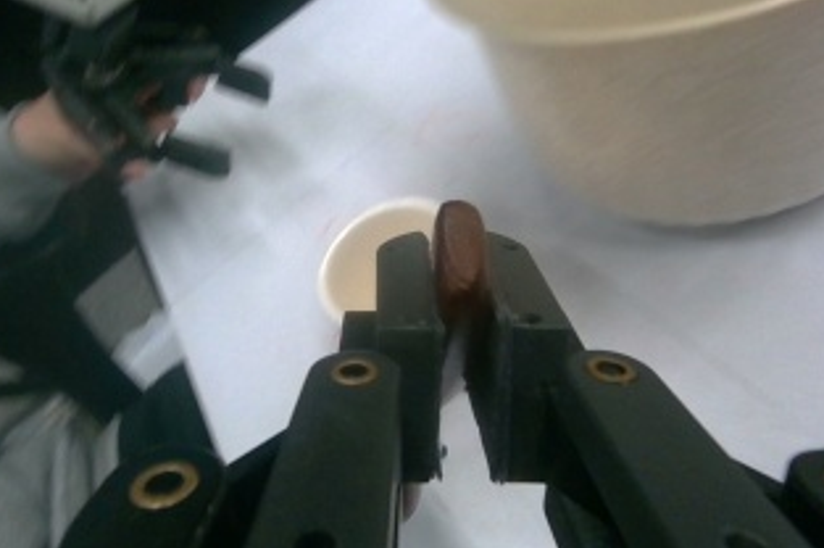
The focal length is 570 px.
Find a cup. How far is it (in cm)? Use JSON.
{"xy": [359, 259], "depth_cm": 25.8}
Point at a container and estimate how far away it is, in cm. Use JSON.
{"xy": [709, 77], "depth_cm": 17.4}
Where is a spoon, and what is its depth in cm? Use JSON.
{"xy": [459, 254], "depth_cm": 9.1}
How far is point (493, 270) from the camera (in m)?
0.09
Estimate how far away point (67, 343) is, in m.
0.50
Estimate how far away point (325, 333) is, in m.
0.31
